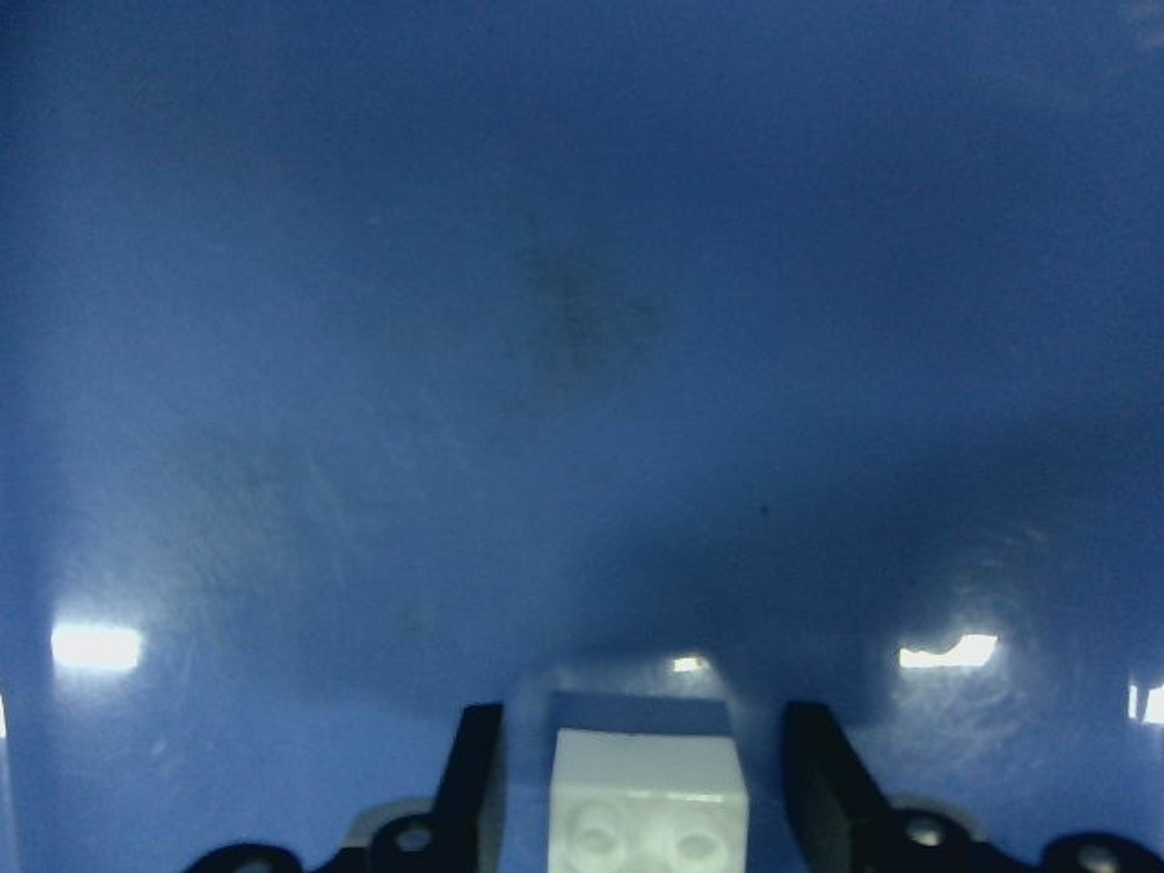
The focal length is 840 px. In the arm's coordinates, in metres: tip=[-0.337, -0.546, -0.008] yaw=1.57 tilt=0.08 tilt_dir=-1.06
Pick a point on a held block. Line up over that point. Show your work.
Held block: at (650, 795)
Where the gripper would land: (652, 741)
Error right in the image ≈ -0.001 m
Error up in the image ≈ 0.004 m
Image right, in the arm's axes = (cos(yaw), sin(yaw)) = (cos(1.57), sin(1.57)) = (0.001, 1.000)
Image up, in the arm's axes = (-sin(yaw), cos(yaw)) = (-1.000, 0.001)
Move = error right × image right + error up × image up = -0.001 × (0.001, 1.000) + 0.004 × (-1.000, 0.001) = (-0.004, -0.001) m
Goal = tip + move = (-0.337, -0.546) + (-0.004, -0.001) = (-0.341, -0.547) m
Length of the move = √((-0.004)² + (-0.001)²) = 0.004 m
Lined up before the move (within 0.02 m)? 0.004 < 0.02, so yes
